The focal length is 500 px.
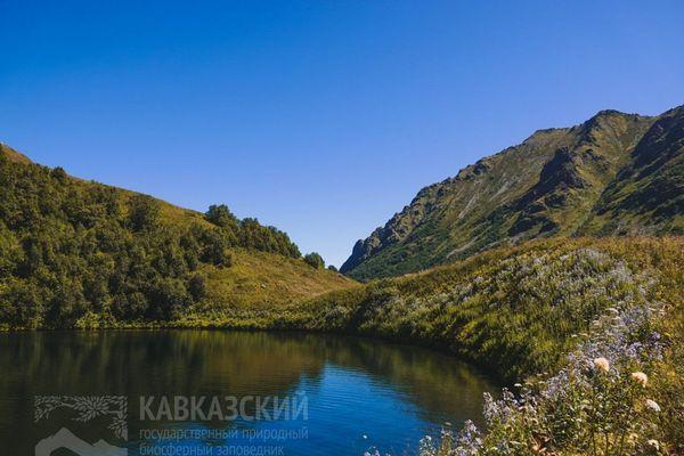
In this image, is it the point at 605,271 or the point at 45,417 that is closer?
the point at 45,417

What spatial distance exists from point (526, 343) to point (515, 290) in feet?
41.7

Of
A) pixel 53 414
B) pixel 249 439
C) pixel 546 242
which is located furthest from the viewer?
pixel 546 242

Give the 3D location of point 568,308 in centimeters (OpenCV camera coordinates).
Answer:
(1538, 546, 3378)

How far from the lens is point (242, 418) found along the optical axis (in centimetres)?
2655

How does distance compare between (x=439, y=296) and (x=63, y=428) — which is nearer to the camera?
(x=63, y=428)

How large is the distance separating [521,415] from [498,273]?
4403 centimetres

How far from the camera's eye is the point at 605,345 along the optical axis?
17547 millimetres

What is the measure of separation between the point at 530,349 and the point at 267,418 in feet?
56.1

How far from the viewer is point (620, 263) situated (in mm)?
36250

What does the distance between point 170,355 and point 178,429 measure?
32.3 metres

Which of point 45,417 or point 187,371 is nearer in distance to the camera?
point 45,417

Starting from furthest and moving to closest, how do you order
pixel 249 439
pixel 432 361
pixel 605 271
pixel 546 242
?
pixel 546 242, pixel 432 361, pixel 605 271, pixel 249 439

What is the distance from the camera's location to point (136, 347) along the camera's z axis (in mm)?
63750

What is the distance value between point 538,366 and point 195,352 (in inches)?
1602

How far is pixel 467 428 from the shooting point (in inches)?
490

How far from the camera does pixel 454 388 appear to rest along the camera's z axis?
32.6 meters

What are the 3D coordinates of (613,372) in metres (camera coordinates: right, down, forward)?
(6.36, 3.37, 11.62)

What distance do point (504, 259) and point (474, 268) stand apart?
18.9 ft

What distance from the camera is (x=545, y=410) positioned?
44.3 feet

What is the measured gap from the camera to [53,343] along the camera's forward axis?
66375 mm

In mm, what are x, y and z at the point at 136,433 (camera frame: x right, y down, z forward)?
(-9782, 9782, 23625)

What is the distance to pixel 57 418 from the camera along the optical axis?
26438 millimetres
